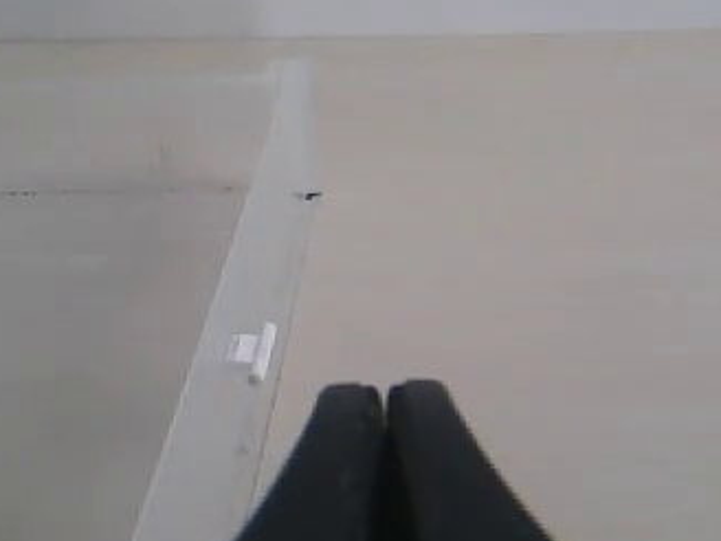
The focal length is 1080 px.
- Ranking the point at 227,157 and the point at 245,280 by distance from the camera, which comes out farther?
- The point at 227,157
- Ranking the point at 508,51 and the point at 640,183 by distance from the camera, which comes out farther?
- The point at 508,51
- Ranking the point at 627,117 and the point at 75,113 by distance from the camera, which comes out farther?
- The point at 627,117
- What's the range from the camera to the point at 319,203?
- 51.8 cm
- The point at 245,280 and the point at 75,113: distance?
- 17.6 cm
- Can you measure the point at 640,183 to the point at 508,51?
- 17.3 cm
